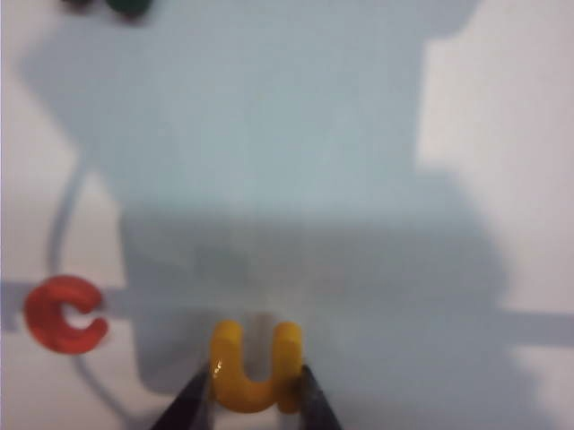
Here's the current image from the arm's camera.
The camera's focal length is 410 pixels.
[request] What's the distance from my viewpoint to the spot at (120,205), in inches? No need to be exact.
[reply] 4
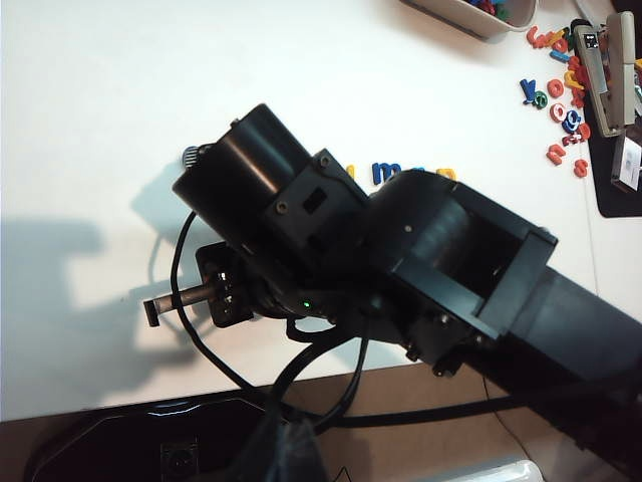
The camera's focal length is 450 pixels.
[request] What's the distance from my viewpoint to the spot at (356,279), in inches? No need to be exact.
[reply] 6
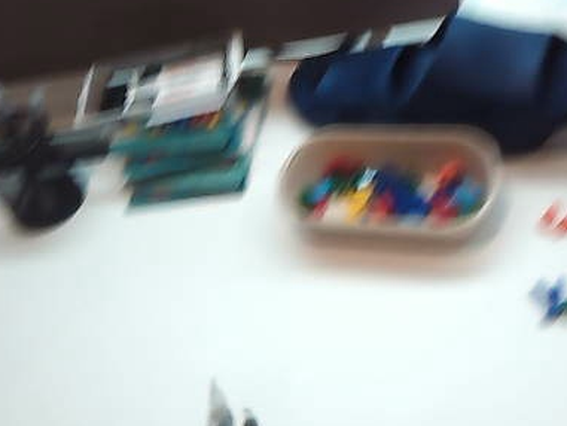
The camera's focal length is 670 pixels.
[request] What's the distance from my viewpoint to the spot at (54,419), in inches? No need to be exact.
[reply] 22
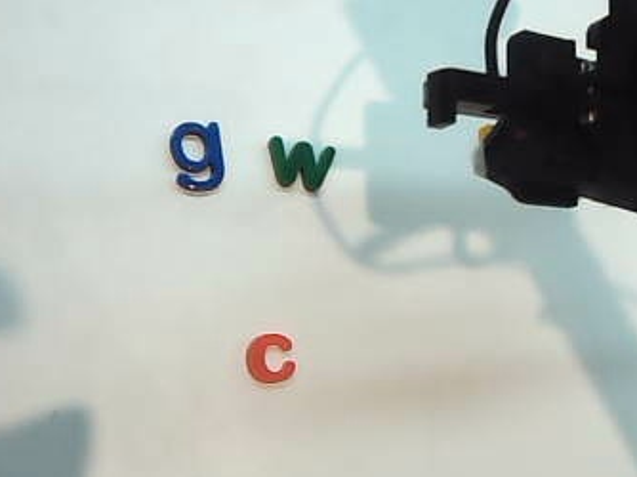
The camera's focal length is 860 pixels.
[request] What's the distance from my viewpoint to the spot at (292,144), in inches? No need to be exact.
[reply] 17
